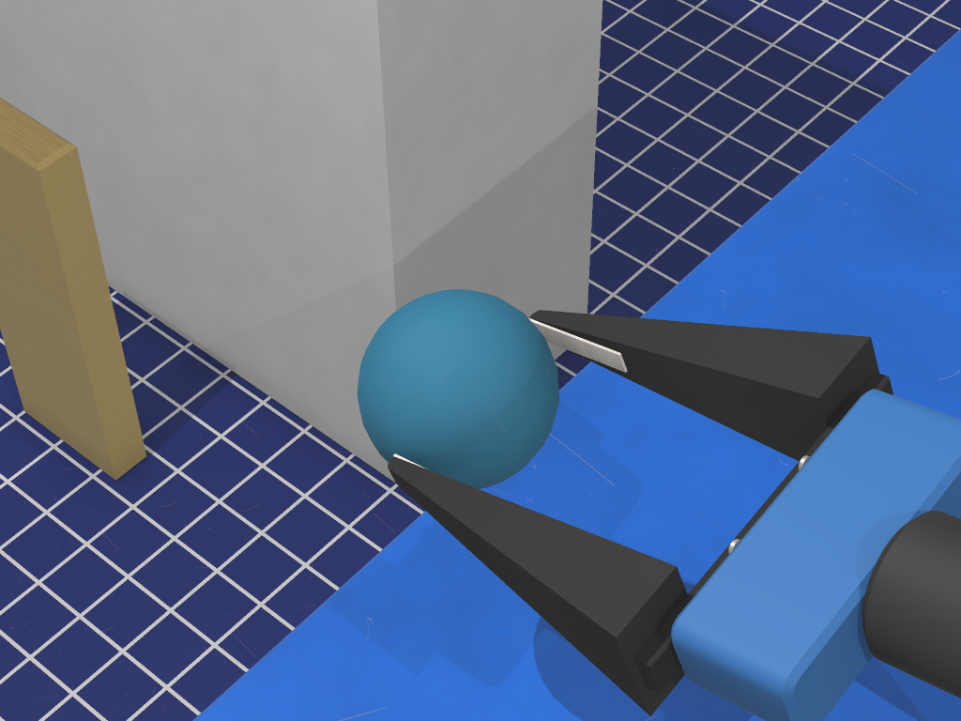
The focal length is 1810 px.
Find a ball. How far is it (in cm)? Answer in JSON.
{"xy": [459, 387], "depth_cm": 56.5}
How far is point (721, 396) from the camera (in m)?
0.56
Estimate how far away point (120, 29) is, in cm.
152.6
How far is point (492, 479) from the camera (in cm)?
58.6
